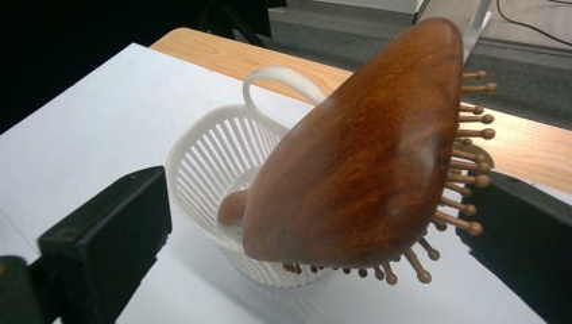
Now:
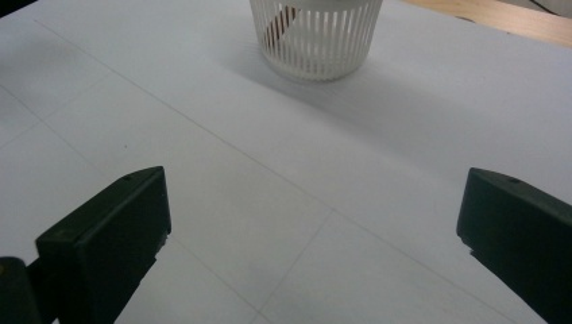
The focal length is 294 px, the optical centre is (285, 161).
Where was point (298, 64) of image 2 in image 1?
[258, 274]
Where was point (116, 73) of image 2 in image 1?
hidden
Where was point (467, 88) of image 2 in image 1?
[490, 290]
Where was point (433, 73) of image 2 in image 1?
[440, 261]
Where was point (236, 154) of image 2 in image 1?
out of view
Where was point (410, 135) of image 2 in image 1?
out of view
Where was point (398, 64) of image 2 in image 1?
hidden
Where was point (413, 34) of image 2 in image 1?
hidden
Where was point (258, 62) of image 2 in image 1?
[214, 245]
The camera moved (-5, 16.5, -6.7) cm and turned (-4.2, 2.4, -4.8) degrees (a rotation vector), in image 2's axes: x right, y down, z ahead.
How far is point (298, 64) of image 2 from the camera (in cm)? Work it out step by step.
Same point in image 1: (258, 274)
Lens distortion: small
Without the rotation = (258, 274) rotated by (4.2, -2.4, 4.8) degrees = (238, 247)
Parallax in y = 247 - 64 = 183 px
Pixels from centre = 247 - 161 = 86 px
Depth = (focal length * move down - pixels from centre * move ahead) / parallax = (294 * 16.5 - 86 * (-6.7)) / 183 = (4851 - (-576.2)) / 183 = 5427.2 / 183 = 29.7 cm
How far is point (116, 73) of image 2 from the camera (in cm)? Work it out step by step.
Same point in image 1: hidden, so can't triangulate
Depth ~ 34.5 cm
